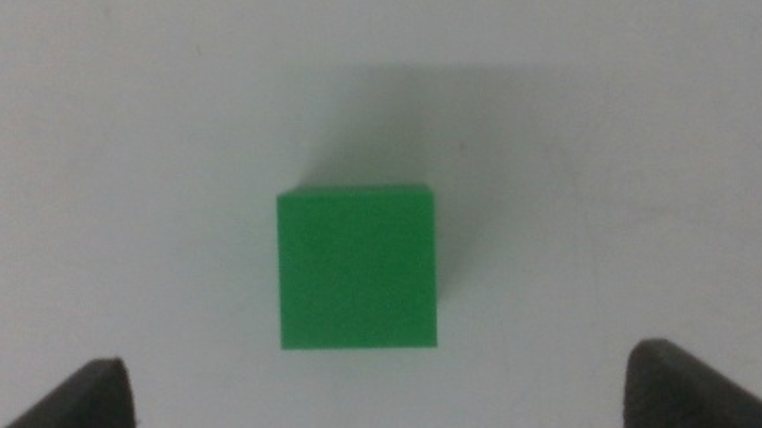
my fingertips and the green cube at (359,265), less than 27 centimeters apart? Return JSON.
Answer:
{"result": true}
